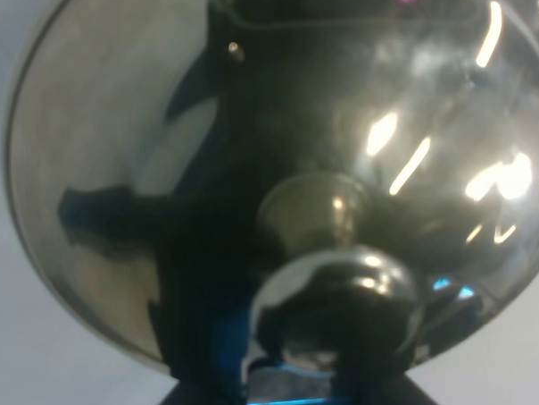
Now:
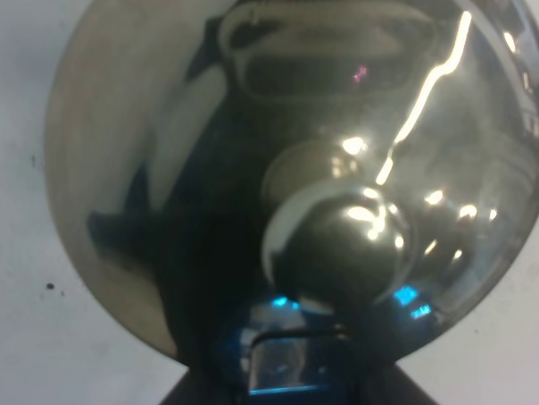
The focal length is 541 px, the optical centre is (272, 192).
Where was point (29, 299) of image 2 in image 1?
out of view
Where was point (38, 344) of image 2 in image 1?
out of view
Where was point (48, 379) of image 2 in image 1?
out of view
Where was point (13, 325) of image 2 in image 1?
out of view
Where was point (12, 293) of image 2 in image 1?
out of view
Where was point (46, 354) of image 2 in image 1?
out of view
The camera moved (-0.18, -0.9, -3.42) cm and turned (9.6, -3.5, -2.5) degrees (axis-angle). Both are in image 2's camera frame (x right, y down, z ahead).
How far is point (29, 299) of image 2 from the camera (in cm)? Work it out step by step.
Same point in image 1: out of view, so can't triangulate
Depth by eye ≈ 21.8 cm
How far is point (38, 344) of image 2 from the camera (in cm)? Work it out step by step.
Same point in image 1: out of view, so can't triangulate
Depth by eye ≈ 22.6 cm
